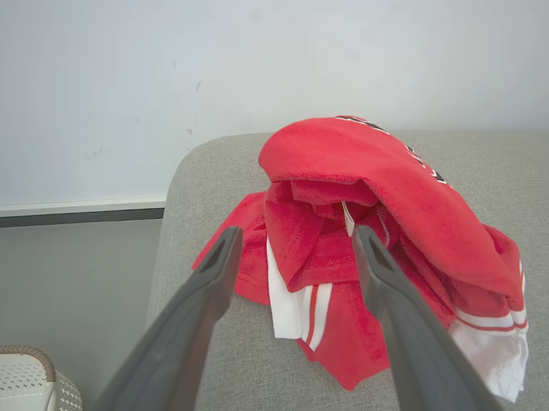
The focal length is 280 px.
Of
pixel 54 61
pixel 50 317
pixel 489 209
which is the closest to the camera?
pixel 489 209

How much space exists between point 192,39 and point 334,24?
0.749 feet

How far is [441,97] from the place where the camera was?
0.54 metres

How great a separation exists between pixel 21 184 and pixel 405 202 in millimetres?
810

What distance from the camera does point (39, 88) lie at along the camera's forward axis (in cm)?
49.3

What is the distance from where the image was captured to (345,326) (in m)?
0.16

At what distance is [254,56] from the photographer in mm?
473

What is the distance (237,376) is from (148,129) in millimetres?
515

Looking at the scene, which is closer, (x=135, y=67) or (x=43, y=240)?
(x=135, y=67)

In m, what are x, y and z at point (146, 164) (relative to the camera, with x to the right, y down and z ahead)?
(-0.277, -0.089, 0.641)

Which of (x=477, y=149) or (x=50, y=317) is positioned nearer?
(x=477, y=149)

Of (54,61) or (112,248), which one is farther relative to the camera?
(112,248)

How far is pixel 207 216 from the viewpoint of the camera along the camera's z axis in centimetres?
27.6

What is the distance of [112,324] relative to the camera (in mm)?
544

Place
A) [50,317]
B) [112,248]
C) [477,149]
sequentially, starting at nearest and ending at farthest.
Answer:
[477,149], [50,317], [112,248]

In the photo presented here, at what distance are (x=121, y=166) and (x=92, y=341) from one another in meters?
0.35

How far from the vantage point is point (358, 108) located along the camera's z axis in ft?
1.84

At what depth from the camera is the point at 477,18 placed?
427mm

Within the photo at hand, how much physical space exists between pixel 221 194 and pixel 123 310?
1.369ft

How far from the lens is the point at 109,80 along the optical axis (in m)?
0.49

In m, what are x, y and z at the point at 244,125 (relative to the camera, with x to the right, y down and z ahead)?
(-0.060, -0.163, 0.578)

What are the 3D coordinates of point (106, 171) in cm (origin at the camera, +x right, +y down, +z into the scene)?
(-36.4, -7.4, 64.5)

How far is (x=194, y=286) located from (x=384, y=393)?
0.17 m
